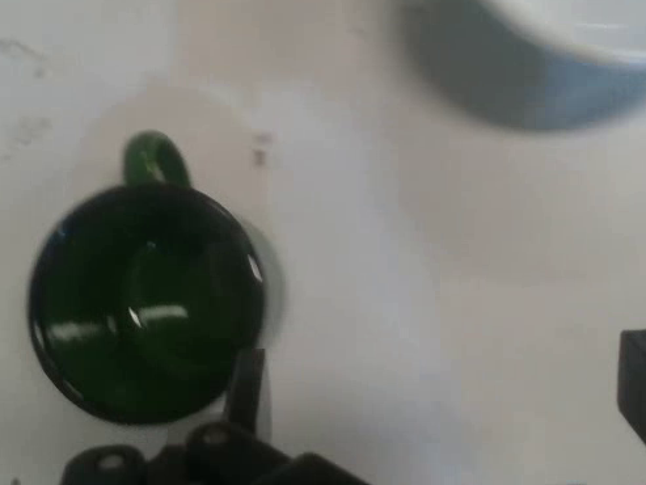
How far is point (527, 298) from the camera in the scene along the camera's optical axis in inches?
13.55

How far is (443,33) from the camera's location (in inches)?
13.71

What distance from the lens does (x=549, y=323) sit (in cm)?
34.3

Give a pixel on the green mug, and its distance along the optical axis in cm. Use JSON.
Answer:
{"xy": [147, 303], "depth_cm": 36.1}

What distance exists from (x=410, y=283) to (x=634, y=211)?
9.7 centimetres

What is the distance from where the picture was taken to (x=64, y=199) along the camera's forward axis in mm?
369

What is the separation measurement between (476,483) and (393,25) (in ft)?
0.664

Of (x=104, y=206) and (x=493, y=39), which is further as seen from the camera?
(x=493, y=39)

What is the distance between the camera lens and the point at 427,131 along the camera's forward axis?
0.349 meters

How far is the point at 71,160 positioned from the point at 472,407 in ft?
0.701

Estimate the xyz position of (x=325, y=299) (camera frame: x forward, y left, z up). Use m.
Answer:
(0.354, -0.001, -0.026)

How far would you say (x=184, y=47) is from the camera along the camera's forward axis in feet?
1.190

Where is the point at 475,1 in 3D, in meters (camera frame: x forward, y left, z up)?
(0.347, -0.066, 0.105)

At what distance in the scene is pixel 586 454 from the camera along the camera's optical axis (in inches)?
13.43

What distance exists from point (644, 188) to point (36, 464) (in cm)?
29.8

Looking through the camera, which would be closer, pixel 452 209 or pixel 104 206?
pixel 104 206

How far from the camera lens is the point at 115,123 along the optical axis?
0.366 m
